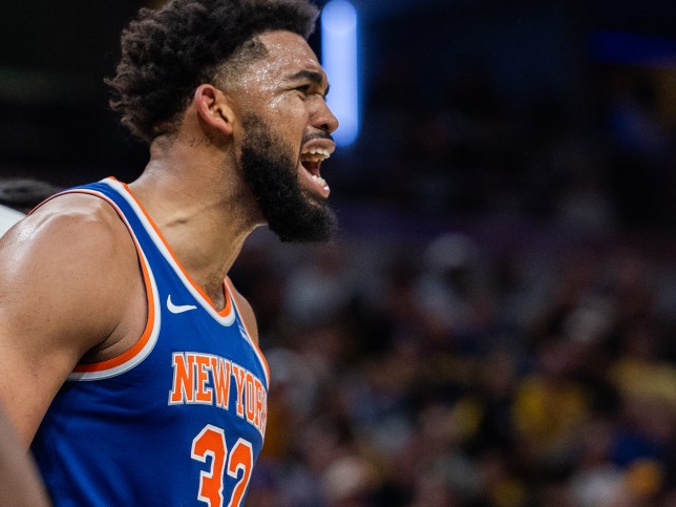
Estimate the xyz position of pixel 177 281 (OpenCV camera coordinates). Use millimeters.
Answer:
(-397, 70, 5566)

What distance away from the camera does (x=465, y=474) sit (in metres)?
16.1

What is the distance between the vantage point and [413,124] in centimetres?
2442

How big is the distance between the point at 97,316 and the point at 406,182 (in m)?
18.1

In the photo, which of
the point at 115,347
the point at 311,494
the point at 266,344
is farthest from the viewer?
the point at 266,344

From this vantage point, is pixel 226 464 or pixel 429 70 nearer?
pixel 226 464

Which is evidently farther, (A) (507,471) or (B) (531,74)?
(B) (531,74)

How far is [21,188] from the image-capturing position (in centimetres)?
786

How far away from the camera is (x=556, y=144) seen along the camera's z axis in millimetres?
25189

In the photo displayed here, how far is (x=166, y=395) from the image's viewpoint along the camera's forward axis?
5187 millimetres

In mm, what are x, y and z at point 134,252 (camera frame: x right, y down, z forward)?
(-486, -3, 5369)

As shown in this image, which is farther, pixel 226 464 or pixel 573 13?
pixel 573 13

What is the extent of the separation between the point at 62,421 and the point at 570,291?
15.7 meters

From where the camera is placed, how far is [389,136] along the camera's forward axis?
2434 centimetres

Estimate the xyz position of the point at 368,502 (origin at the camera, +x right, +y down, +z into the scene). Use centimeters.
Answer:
(20, 164, 1480)

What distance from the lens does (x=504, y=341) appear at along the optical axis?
1933cm

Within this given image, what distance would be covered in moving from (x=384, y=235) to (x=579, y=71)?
22.4 feet

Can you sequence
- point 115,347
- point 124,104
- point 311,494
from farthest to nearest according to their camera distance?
point 311,494
point 124,104
point 115,347

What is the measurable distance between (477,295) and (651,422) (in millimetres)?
3588

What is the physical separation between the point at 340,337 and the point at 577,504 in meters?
2.65

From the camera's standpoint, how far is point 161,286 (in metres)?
5.41

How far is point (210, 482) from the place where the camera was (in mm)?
5493

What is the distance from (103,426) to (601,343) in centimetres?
1411
